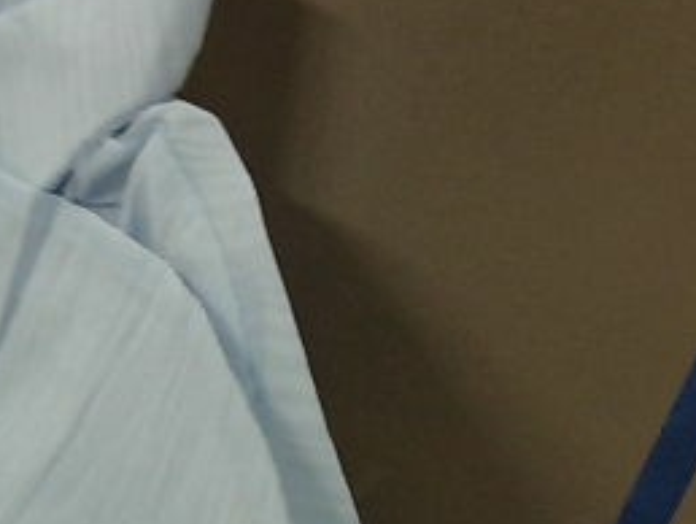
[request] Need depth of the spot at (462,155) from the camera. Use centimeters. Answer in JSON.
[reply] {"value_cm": 27.7}
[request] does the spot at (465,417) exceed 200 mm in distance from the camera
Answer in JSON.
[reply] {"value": true}
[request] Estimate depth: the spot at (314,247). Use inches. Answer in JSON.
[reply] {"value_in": 11.1}
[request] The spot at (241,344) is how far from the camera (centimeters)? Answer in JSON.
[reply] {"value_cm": 23.5}
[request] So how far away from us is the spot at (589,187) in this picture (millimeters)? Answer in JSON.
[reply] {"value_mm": 273}
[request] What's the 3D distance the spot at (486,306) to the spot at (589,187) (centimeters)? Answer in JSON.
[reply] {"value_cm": 3.3}
